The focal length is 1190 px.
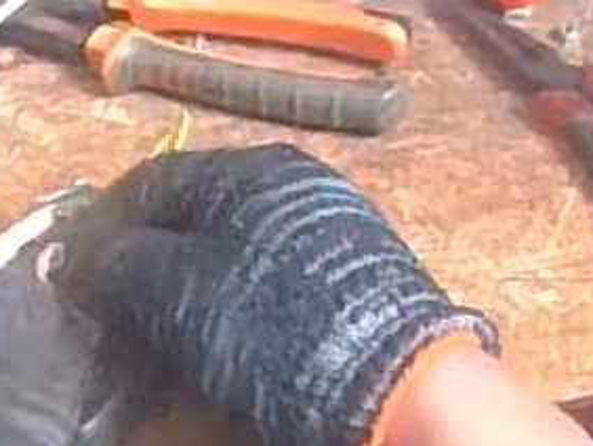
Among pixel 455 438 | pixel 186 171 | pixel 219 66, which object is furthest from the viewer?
pixel 219 66

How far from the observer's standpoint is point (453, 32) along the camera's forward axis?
0.506m

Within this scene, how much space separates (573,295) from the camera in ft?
1.422

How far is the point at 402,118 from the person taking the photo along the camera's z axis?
1.576 feet

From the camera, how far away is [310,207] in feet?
1.074

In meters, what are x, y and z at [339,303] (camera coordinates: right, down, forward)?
(0.011, 0.021, 0.308)

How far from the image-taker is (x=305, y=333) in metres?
0.306

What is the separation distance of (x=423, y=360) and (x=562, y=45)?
245 millimetres

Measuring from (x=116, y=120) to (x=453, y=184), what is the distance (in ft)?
0.462

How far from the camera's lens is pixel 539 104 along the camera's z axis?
0.474 meters

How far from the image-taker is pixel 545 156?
1.530 ft

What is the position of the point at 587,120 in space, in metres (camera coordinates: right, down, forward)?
(0.113, -0.040, 0.460)

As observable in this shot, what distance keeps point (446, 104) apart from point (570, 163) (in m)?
0.056

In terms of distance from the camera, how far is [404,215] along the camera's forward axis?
45.9cm

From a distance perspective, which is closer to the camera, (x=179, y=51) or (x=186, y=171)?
(x=186, y=171)

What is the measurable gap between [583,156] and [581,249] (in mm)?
39

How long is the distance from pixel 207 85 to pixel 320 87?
0.156 feet

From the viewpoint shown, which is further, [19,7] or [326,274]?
[19,7]

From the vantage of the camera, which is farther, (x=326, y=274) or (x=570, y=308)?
(x=570, y=308)

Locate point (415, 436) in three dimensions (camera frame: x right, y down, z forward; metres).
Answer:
(0.029, 0.052, 0.292)

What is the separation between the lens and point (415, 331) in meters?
0.301

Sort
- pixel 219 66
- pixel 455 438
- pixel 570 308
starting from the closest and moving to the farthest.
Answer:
1. pixel 455 438
2. pixel 570 308
3. pixel 219 66

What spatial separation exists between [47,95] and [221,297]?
219 mm
